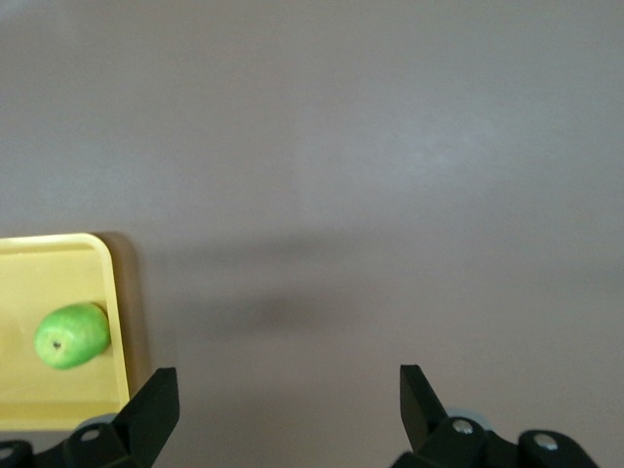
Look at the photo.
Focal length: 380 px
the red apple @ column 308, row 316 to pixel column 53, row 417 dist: no red apple in view
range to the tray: 20 inches
